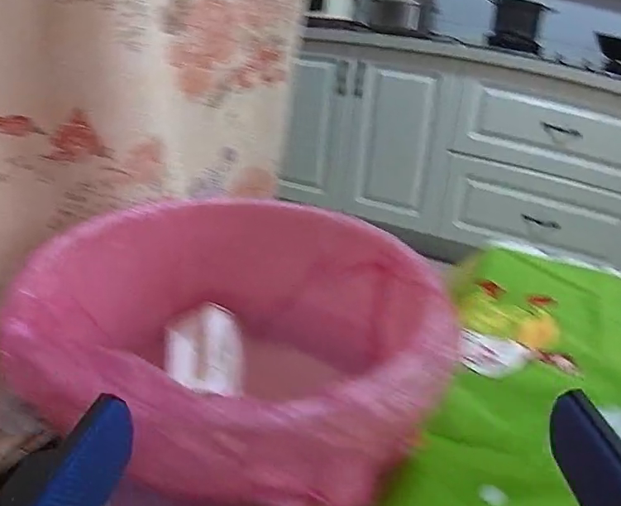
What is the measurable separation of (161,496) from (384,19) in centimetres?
195.8

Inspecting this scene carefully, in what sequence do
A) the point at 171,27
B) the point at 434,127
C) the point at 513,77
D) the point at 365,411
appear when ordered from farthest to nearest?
1. the point at 434,127
2. the point at 513,77
3. the point at 171,27
4. the point at 365,411

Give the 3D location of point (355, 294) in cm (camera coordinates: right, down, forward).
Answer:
(3.1, 2.9, 35.5)

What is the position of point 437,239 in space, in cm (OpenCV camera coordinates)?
(46.5, -4.9, 184.2)

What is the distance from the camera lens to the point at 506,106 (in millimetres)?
1545

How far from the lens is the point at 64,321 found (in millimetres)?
289

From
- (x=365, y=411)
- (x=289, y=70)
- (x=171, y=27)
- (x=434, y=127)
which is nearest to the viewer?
(x=365, y=411)

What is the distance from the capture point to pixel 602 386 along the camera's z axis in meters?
0.308

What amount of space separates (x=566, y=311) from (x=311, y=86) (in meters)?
1.595

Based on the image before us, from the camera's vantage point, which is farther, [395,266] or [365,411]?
[395,266]

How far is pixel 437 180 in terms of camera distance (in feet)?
5.731

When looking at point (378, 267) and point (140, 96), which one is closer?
point (378, 267)

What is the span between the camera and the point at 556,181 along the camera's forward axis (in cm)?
155.1

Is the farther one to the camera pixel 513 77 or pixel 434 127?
pixel 434 127

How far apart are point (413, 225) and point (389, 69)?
22.57 inches

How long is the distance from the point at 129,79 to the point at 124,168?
71 mm

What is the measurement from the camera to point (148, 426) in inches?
6.16

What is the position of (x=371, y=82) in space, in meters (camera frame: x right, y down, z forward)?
(0.211, -0.602, 1.724)

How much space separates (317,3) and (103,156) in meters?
1.728

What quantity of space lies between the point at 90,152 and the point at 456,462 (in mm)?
330

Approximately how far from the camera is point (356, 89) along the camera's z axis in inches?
69.23

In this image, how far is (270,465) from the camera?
167 millimetres

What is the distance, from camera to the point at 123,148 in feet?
1.241
